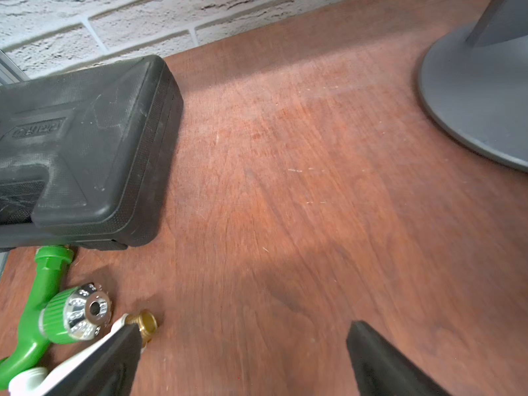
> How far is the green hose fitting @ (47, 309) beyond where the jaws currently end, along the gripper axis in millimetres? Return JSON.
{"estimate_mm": 44}
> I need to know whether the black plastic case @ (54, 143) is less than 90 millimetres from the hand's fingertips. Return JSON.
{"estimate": false}
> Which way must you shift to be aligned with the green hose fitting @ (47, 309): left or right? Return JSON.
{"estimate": "left"}
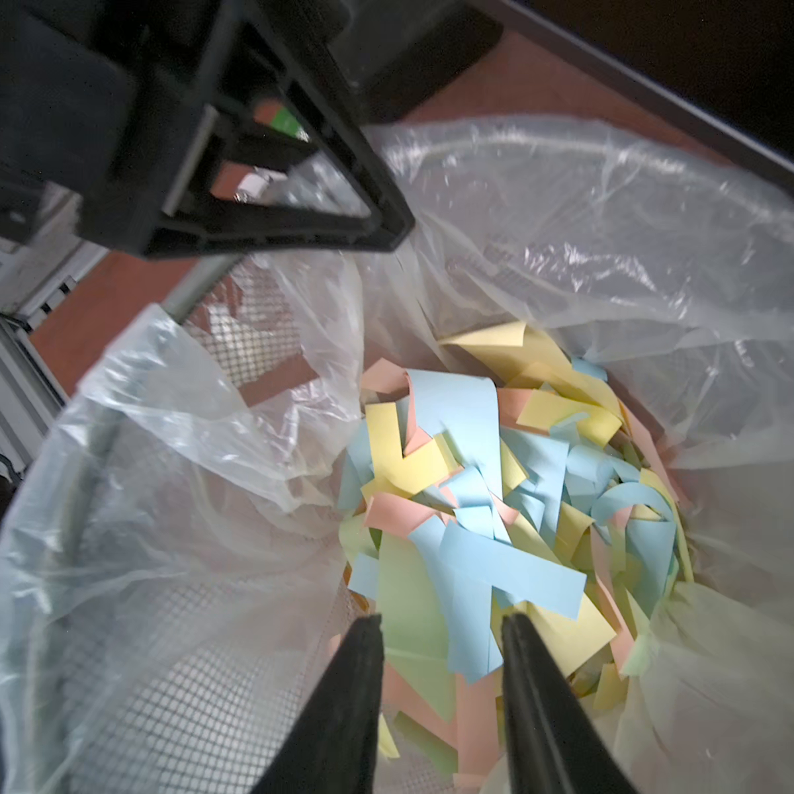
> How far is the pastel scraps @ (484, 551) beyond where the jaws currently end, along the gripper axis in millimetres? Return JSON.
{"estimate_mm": 96}
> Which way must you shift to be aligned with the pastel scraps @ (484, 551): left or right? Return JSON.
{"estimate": "right"}
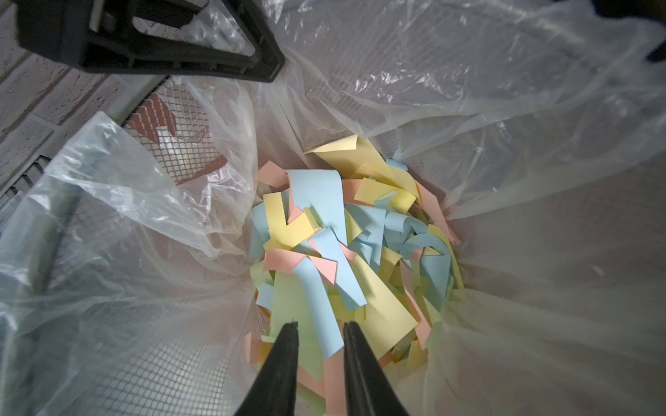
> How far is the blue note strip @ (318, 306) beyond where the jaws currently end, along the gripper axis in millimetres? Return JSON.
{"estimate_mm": 56}
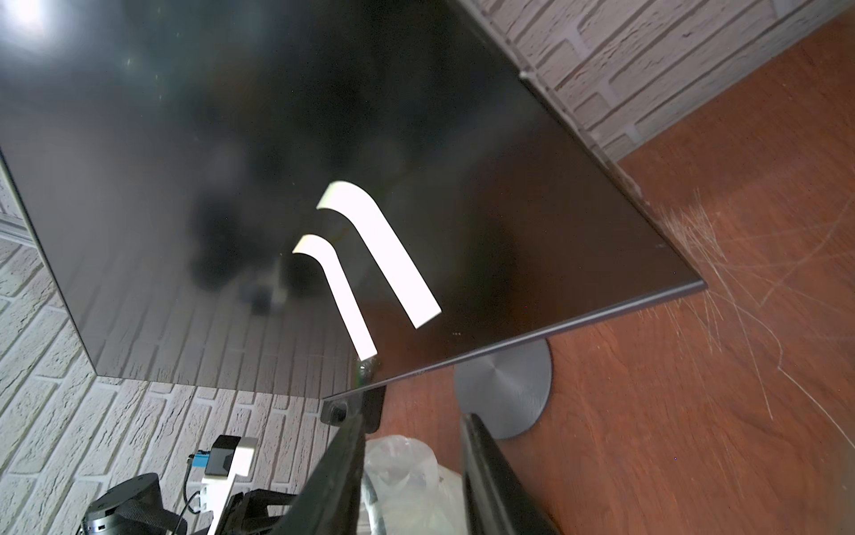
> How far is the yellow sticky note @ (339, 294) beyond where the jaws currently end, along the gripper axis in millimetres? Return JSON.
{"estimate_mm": 80}
